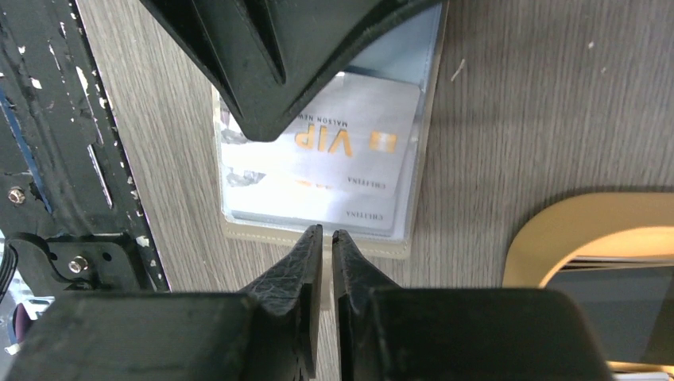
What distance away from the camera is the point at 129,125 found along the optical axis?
0.600 ft

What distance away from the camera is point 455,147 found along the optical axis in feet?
0.524

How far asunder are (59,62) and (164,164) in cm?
7.2

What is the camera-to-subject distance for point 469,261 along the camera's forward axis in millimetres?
181

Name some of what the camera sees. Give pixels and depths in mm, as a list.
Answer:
- wooden tray [548,229]: 144 mm
- card holder [373,242]: 185 mm

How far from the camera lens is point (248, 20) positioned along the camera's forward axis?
0.093 metres

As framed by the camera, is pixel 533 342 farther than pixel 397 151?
No

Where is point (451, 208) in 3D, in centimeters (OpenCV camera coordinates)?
(5.9, 0.7, 17.2)

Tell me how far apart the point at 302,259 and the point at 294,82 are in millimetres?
56

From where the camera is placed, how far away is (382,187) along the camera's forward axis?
16.9 centimetres

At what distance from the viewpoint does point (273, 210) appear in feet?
0.596

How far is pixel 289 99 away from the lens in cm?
11.5

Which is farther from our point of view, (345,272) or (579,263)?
(579,263)

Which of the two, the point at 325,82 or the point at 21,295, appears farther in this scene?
the point at 21,295

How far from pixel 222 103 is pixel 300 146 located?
0.148ft

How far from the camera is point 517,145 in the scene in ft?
0.508

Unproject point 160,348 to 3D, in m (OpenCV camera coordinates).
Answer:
(-0.016, 0.014, 0.031)

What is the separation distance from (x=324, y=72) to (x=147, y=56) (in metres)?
0.113
